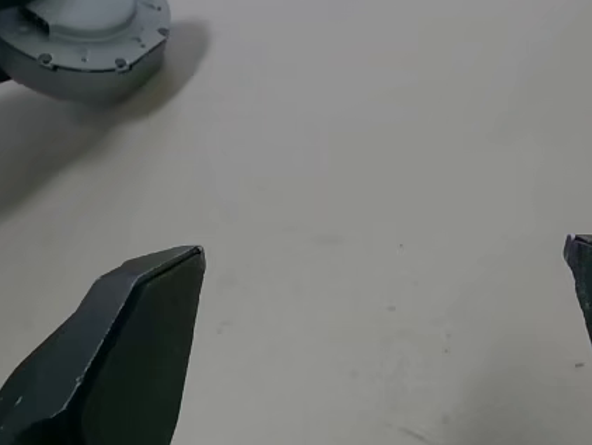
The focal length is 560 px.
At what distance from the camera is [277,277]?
0.19 m

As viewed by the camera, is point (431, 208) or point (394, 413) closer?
point (394, 413)

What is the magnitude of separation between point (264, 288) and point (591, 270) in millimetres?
116

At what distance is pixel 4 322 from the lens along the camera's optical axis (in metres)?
0.21

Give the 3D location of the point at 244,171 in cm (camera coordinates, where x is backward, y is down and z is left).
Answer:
(-23.1, -2.1, 2.1)

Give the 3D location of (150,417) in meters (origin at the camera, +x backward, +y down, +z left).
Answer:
(-0.077, 0.026, 0.019)

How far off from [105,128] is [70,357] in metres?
0.23

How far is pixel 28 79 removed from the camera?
26.0 centimetres

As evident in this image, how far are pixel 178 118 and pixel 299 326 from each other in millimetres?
136

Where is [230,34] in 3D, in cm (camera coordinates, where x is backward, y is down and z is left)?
(-30.9, -10.5, 3.6)

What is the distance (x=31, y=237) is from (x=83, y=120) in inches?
3.04

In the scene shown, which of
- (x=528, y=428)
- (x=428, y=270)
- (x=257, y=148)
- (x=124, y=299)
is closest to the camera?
(x=124, y=299)

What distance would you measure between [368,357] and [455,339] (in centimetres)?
2.6

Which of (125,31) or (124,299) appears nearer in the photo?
(124,299)

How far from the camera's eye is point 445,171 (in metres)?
0.20

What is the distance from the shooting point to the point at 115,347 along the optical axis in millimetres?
67

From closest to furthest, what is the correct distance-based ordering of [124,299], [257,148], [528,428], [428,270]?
[124,299] → [528,428] → [428,270] → [257,148]

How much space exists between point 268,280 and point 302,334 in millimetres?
25

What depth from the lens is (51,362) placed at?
0.212 feet

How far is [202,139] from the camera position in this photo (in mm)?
253

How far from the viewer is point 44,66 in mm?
251

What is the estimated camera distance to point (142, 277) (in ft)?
0.26

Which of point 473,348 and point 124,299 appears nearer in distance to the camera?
point 124,299
